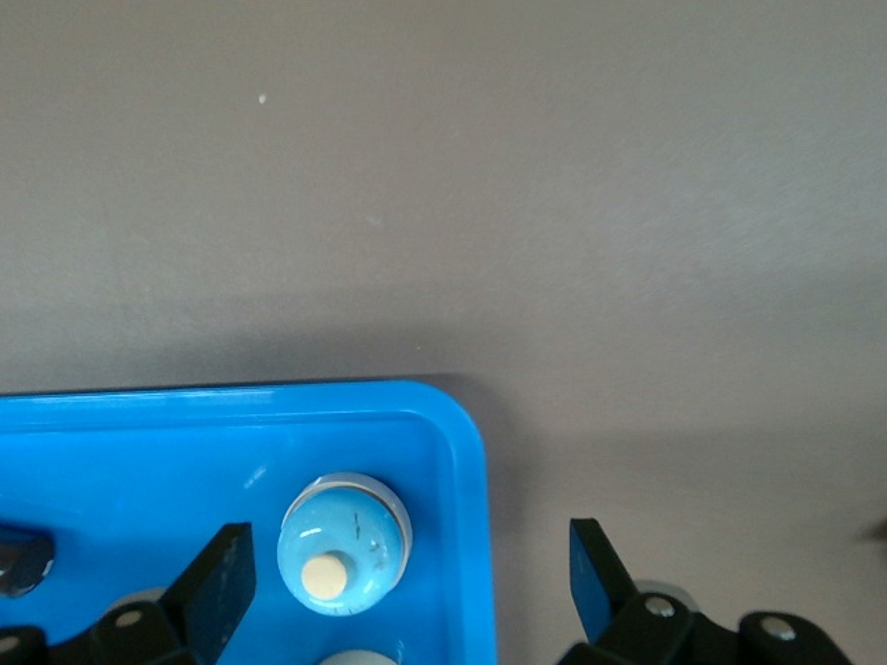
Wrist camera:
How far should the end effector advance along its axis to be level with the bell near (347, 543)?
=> about 2.6 inches
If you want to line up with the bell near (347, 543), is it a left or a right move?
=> left
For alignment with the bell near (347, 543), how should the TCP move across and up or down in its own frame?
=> left: 1.3 inches / down: 1.6 inches
